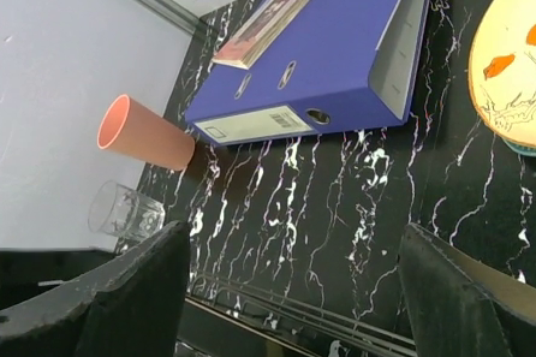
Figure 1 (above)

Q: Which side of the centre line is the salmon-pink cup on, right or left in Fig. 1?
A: Left.
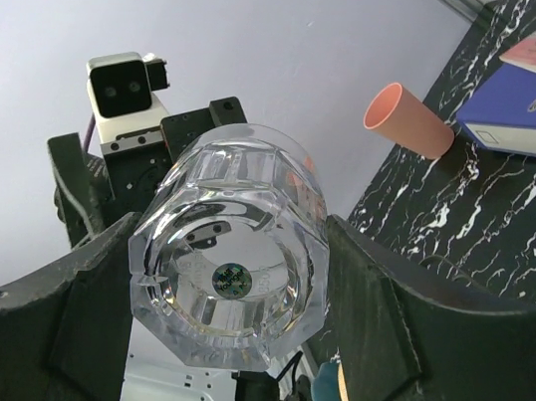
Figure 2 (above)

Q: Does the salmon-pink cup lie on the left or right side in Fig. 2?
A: Right.
